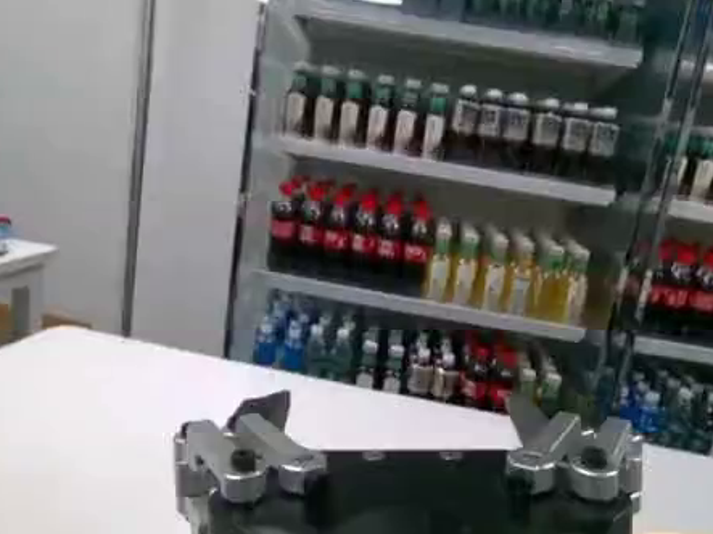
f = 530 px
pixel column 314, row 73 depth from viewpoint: 1.376 meters
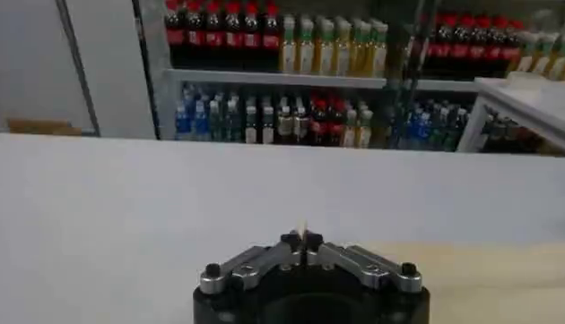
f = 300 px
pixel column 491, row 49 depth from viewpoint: 1.180 meters
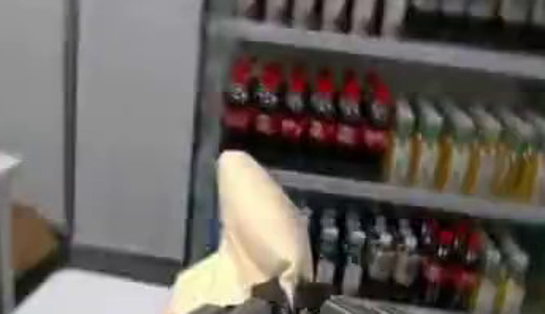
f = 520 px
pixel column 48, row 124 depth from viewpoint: 2.020 meters
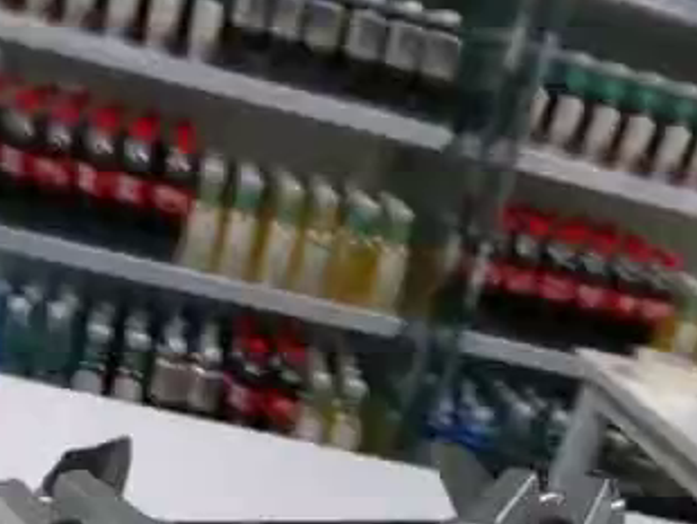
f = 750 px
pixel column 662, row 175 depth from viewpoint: 1.528 meters
